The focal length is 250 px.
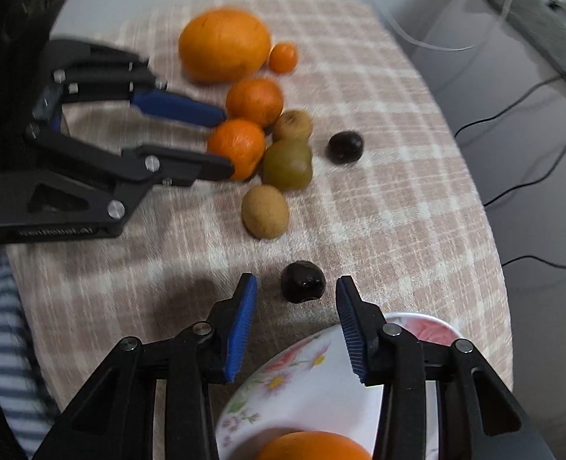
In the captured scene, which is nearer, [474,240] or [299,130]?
[299,130]

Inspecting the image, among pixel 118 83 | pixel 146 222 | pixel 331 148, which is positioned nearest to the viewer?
pixel 118 83

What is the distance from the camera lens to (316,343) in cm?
11.3

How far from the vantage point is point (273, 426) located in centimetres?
11.8

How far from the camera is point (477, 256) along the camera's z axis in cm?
17.3

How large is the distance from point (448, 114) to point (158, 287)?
498mm

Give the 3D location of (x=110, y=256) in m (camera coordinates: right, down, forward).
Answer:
(-0.113, 0.019, 0.136)

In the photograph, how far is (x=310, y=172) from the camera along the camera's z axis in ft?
0.48

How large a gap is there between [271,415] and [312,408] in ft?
0.10

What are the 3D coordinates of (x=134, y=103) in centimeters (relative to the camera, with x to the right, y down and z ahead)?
(-8.4, -6.9, 10.9)

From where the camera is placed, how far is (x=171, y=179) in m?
0.11

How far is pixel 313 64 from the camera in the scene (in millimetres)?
191

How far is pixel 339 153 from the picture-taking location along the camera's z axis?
161 millimetres

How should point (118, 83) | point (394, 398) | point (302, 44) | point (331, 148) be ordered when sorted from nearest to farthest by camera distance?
1. point (394, 398)
2. point (118, 83)
3. point (331, 148)
4. point (302, 44)

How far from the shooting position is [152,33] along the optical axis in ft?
0.58

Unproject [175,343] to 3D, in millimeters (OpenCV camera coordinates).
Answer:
(-36, 37, 71)

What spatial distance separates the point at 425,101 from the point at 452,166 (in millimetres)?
74

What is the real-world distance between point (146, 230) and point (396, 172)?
18.3 cm

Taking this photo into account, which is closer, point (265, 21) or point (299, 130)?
point (299, 130)

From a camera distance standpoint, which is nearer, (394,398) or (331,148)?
(394,398)

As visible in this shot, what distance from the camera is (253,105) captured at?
14.3 centimetres

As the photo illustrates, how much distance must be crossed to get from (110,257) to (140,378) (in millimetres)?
104

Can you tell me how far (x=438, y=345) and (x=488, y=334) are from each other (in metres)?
0.17
